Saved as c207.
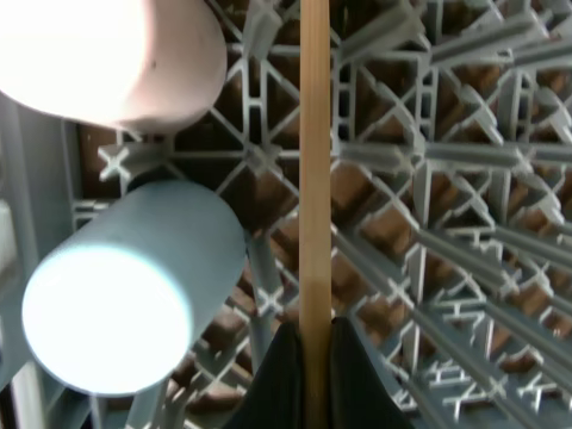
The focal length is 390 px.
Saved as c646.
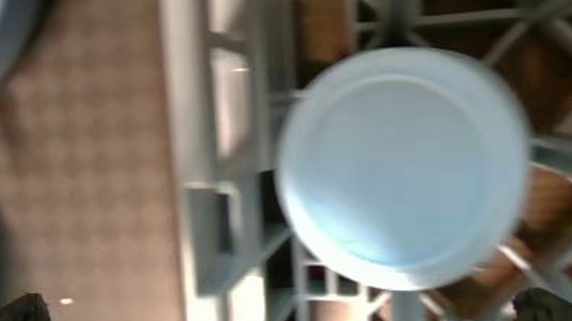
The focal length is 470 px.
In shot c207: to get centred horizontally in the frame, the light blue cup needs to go right.
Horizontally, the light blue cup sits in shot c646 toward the right.
